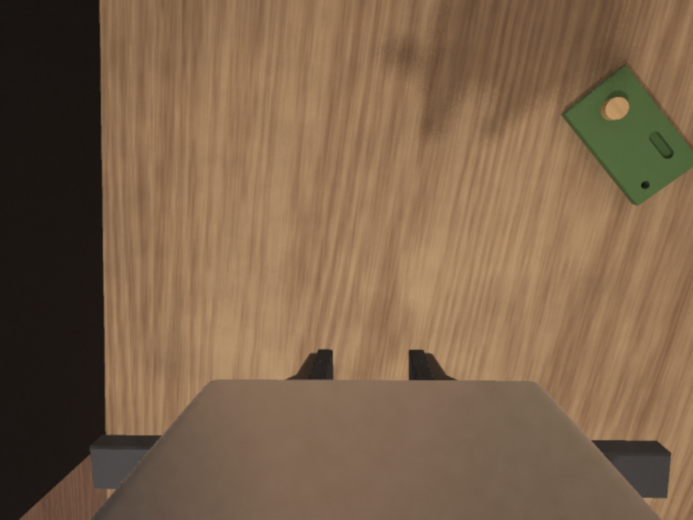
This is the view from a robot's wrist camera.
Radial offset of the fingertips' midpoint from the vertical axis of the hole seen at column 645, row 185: 15.8 cm
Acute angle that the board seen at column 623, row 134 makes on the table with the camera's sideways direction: 48 deg
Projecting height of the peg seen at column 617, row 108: 0.9 cm
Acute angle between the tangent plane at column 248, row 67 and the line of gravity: 90 deg
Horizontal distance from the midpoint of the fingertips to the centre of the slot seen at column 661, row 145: 17.2 cm
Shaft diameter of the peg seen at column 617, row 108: 1.2 cm
